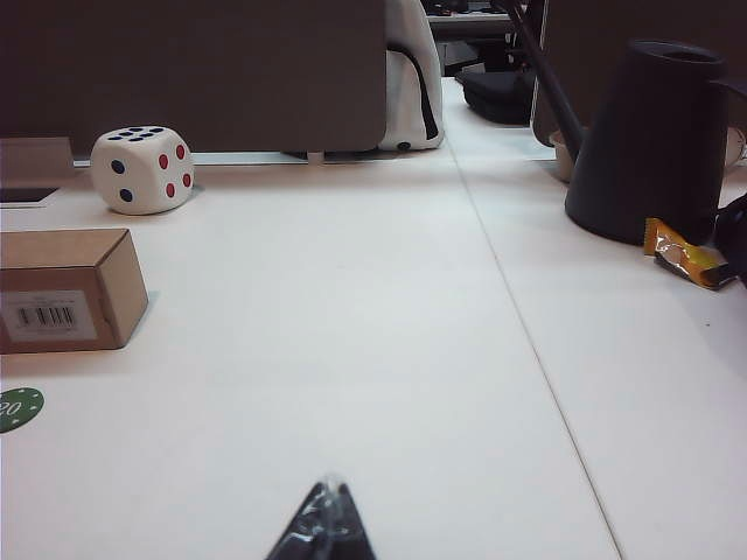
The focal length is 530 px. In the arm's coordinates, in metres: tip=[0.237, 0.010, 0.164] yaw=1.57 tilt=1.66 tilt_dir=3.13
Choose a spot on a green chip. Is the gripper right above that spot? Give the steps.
Green chip: at (21, 405)
Going straight down, the gripper lands: below the picture
Offset right in the picture ≈ -0.221 m
Offset up in the picture ≈ 0.187 m
Picture right, in the arm's axes = (cos(yaw), sin(yaw)) = (cos(1.57), sin(1.57)) = (0.001, 1.000)
Picture up, in the arm's axes = (-sin(yaw), cos(yaw)) = (-1.000, 0.001)
Move = offset right · picture right + offset up · picture up = -0.221 · (0.001, 1.000) + 0.187 · (-1.000, 0.001) = (-0.187, -0.221) m
Target = tip + move = (0.237, 0.010) + (-0.187, -0.221) = (0.050, -0.211) m
Distance to move = √((-0.187)² + (-0.221)²) = 0.289 m
Lined up (within 0.02 m)? 0.289 ≥ 0.02, so no
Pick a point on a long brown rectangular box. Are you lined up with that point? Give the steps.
Long brown rectangular box: at (74, 294)
Going straight down, the gripper lands: below the picture
Offset right in the picture ≈ -0.204 m
Offset up in the picture ≈ 0.244 m
Picture right, in the arm's axes = (cos(yaw), sin(yaw)) = (cos(1.57), sin(1.57)) = (0.001, 1.000)
Picture up, in the arm's axes = (-sin(yaw), cos(yaw)) = (-1.000, 0.001)
Move = offset right · picture right + offset up · picture up = -0.204 · (0.001, 1.000) + 0.244 · (-1.000, 0.001) = (-0.244, -0.204) m
Target = tip + move = (0.237, 0.010) + (-0.244, -0.204) = (-0.007, -0.194) m
Distance to move = √((-0.244)² + (-0.204)²) = 0.318 m
Lined up (within 0.02 m)? 0.318 ≥ 0.02, so no
